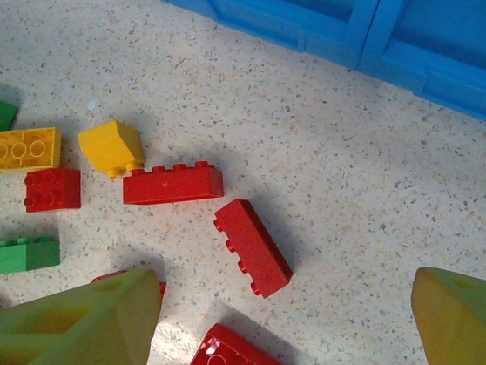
(1) Would moving the yellow-orange lego at (111, 145) a bit to the right, as the camera sees it, bring it sideways closer to the green brick at (28, 253)?
Solution: no
(2) Is the yellow-orange lego at (111, 145)'s pixel column index in the image higher than the green brick at (28, 253)'s?
Solution: yes
